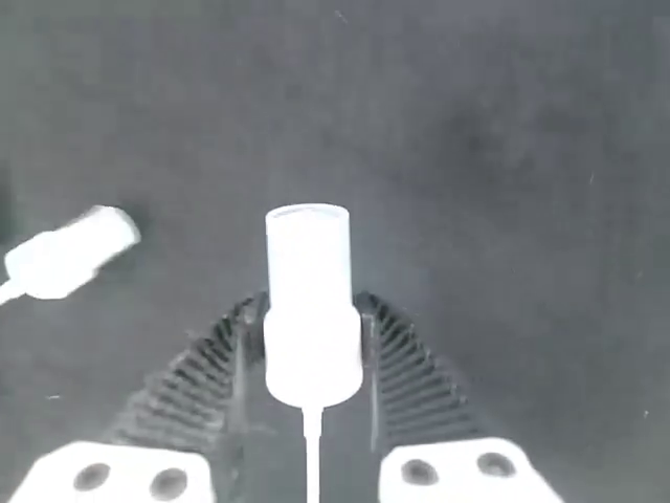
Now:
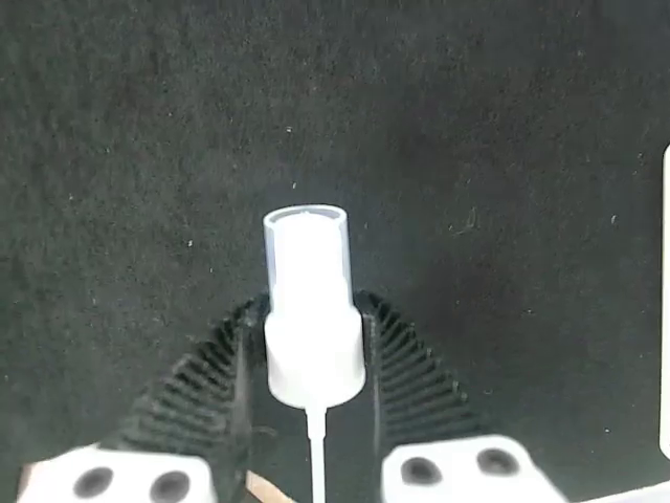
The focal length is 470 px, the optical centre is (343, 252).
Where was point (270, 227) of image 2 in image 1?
moved
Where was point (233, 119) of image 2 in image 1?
hidden
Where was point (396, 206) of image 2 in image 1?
[465, 373]
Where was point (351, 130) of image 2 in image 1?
[437, 306]
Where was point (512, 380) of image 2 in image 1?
out of view
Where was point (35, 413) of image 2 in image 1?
out of view
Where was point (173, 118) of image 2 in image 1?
hidden
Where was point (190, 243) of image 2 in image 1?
hidden
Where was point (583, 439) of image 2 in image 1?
out of view
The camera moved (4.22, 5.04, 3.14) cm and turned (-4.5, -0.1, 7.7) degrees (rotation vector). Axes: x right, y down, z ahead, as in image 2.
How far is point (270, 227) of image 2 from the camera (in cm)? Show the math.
Same point in image 1: it moved, so can't triangulate
Depth by eye: about 12.0 cm
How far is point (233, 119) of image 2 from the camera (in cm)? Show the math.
Same point in image 1: hidden, so can't triangulate
Depth by eye: about 18.3 cm
